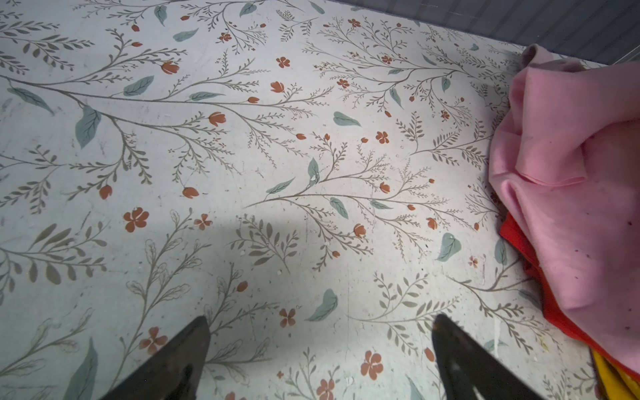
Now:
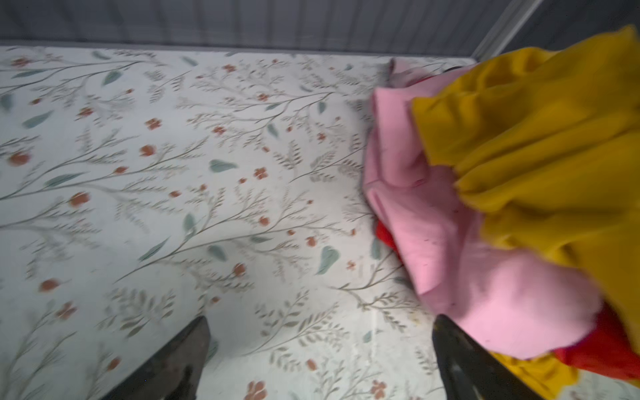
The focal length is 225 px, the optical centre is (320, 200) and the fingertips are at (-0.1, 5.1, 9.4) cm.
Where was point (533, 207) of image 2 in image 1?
out of view
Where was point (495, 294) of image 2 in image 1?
out of view
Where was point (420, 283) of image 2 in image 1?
[567, 297]
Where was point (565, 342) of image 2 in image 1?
out of view
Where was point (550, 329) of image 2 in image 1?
out of view
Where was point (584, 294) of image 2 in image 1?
out of view
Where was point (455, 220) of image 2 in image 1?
[626, 234]
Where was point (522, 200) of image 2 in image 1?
out of view
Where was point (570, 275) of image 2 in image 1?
out of view
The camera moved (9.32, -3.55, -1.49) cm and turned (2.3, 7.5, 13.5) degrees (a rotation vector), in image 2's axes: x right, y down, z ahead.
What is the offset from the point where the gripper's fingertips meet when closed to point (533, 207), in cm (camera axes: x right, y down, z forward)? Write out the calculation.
Same point in image 1: out of view, so can't triangulate
Depth ≈ 15.5 cm
Right of the camera = (x − centre x) × depth / focal length = (533 − 320) × 15.5 / 225 = 14.7 cm
Down from the camera = (y − centre y) × depth / focal length = (207 − 200) × 15.5 / 225 = 0.5 cm
Offset = (right, down, depth) − fingertips = (14.7, 0.5, 15.5) − (-0.1, 5.1, 9.4) = (14.8, -4.6, 6.1) cm
Between the fingers? no
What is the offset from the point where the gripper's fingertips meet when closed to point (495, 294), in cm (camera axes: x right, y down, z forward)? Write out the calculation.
Same point in image 1: out of view, so can't triangulate
Depth ≈ 17.2 cm
Right of the camera ≈ 13.5 cm
Down from the camera ≈ 6.8 cm
Offset = (right, down, depth) − fingertips = (13.5, 6.8, 17.2) − (-0.1, 5.1, 9.4) = (13.6, 1.7, 7.8) cm
Between the fingers? no
